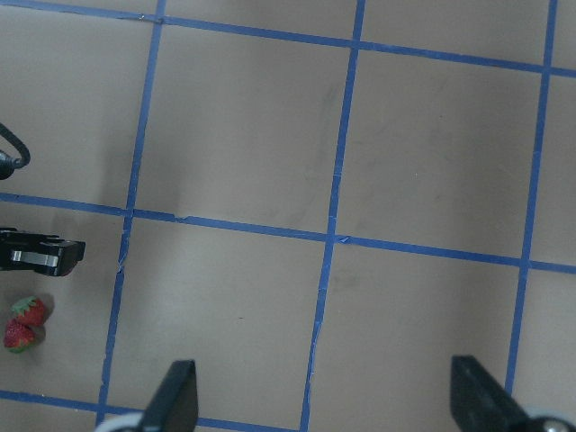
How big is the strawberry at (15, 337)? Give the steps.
Real span ≈ 3.2 cm
Edge pixels: (5, 331), (30, 346)
Apparent span = √((30 − 5)² + (346 − 331)²) = 29 px
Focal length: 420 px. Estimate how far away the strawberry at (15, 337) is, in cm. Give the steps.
Depth = focal length × real span ÷ apparent span = 420 × 3.2 ÷ 29 = 46.3 cm
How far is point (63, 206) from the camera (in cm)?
50.1
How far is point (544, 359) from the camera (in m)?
0.497
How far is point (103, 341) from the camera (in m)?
0.495
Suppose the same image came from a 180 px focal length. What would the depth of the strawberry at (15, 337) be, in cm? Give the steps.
Depth = focal length × real span ÷ apparent span = 180 × 3.2 ÷ 29 = 19.9 cm
